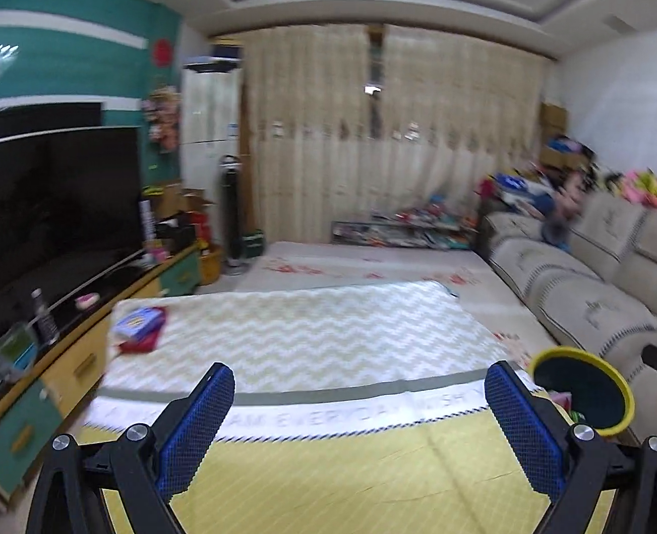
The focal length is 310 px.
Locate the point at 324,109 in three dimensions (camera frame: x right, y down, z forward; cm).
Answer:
(-6.3, -149.5, 267.2)

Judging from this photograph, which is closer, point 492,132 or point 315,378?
point 315,378

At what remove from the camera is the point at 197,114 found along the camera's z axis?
7.244ft

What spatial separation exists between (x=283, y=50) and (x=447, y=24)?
5.188 ft

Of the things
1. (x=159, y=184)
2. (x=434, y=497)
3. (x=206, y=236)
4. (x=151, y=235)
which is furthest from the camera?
(x=206, y=236)

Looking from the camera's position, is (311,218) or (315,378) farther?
(311,218)

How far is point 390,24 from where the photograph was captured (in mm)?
2247

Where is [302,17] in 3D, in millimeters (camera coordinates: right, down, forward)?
(-311, -2370, 2238)

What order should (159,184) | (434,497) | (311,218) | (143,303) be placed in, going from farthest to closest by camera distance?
1. (311,218)
2. (159,184)
3. (143,303)
4. (434,497)

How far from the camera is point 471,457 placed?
246 millimetres

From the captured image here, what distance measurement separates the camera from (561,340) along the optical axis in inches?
45.16

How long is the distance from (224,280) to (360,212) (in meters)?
1.456

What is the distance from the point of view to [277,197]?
2.987 metres

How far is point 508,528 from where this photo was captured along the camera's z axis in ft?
0.529

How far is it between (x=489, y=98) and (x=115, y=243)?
330.1 centimetres

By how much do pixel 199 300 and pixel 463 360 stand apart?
0.438 metres

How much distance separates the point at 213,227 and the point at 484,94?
9.135ft

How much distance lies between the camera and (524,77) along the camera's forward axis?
2.199 meters

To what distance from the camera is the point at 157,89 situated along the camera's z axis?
1.930m

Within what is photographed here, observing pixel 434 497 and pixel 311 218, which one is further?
pixel 311 218

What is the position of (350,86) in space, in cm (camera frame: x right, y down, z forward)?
(17.4, -170.3, 256.3)

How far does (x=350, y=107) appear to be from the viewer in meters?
2.651

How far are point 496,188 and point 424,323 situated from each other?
7.803ft
